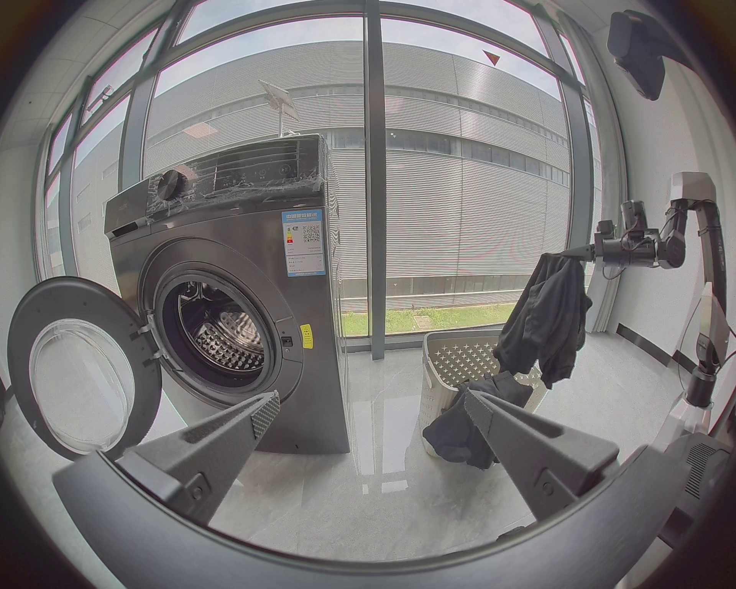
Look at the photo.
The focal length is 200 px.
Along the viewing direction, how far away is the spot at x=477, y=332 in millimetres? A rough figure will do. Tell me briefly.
Roughly 614 millimeters from the viewpoint.

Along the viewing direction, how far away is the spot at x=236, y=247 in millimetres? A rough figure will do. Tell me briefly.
Roughly 307 millimeters from the viewpoint.

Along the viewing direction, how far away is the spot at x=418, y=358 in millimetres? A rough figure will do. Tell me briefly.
Roughly 1040 millimeters from the viewpoint.

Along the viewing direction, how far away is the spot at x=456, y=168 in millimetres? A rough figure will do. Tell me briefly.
Roughly 869 millimeters from the viewpoint.

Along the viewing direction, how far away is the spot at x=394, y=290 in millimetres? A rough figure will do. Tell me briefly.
Roughly 1079 millimeters from the viewpoint.

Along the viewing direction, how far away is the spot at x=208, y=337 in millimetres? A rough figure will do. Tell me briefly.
Roughly 484 millimeters from the viewpoint.

